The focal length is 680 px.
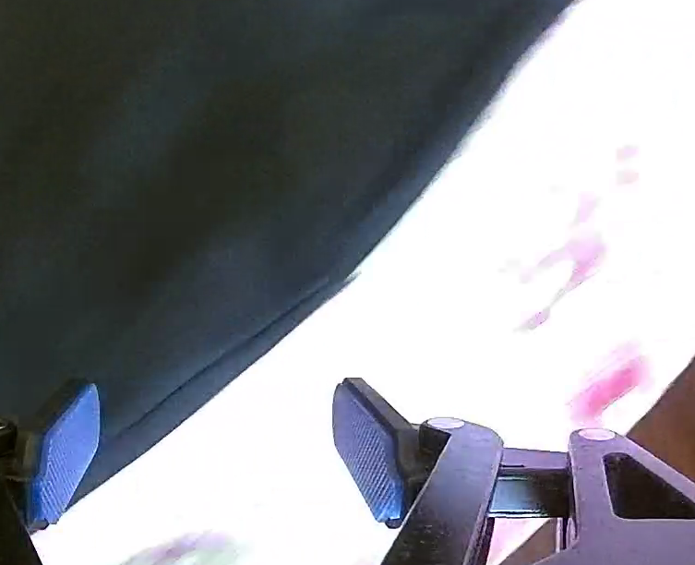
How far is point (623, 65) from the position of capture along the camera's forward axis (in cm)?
26.6

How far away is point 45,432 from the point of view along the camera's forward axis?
0.091 m

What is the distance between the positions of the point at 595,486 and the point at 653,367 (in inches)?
6.76

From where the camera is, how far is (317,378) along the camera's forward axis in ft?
0.723

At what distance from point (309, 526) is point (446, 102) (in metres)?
0.155

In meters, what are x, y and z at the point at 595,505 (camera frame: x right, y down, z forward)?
(0.031, 0.027, 0.078)

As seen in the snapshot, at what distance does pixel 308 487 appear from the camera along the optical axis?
0.213m

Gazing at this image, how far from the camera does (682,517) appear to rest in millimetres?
79

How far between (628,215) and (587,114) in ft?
0.141

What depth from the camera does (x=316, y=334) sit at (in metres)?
0.224

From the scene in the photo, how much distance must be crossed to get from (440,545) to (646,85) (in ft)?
0.820

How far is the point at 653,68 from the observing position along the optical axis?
0.267 m

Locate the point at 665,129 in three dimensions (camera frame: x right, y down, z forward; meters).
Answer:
(0.133, -0.059, 0.258)

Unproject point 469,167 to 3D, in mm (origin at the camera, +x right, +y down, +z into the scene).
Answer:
(44, -40, 244)

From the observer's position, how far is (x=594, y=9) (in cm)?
27.5

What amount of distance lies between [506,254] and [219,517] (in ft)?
0.421

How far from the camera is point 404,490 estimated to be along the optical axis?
0.093m
